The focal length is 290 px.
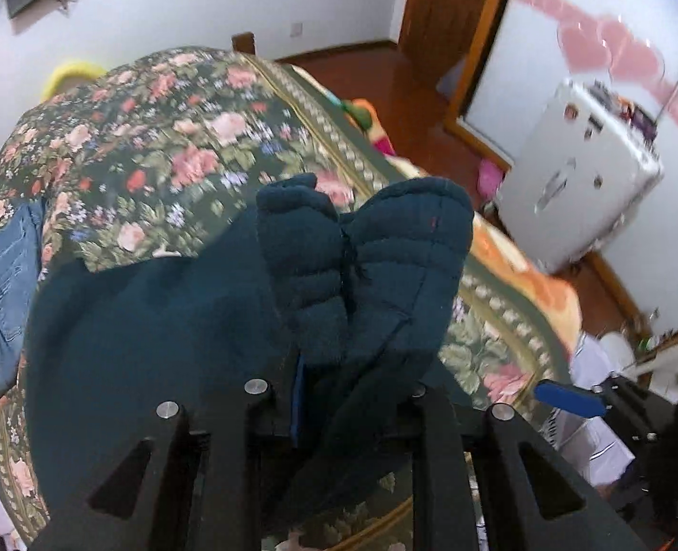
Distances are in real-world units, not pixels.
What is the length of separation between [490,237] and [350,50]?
1.974 m

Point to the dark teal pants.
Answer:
[154,333]

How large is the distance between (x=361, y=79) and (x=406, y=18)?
79.2cm

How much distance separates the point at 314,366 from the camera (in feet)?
0.281

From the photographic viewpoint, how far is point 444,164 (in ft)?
3.649

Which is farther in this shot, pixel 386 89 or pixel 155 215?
pixel 386 89

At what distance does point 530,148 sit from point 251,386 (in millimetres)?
974

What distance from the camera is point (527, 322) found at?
0.772 feet

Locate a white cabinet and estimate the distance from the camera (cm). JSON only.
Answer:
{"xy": [575, 176], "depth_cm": 58.7}

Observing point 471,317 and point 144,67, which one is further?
point 144,67

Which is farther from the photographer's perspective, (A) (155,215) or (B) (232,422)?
(A) (155,215)

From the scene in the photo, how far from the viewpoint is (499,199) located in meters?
0.910

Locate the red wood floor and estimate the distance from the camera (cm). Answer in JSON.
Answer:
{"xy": [407, 76], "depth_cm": 149.5}

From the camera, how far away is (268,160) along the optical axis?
0.316 metres

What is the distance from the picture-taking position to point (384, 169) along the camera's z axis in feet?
1.107

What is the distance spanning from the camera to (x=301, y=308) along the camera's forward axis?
0.083 m

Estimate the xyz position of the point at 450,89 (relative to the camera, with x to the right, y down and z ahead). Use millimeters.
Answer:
(658, -1072, 1366)

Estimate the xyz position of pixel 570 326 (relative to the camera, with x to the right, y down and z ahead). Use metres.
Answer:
(0.263, 0.062, 0.254)

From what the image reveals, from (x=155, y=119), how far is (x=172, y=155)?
0.472ft

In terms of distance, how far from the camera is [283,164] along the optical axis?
317 millimetres

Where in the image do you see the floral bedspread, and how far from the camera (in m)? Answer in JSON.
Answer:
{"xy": [154, 143], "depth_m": 0.285}
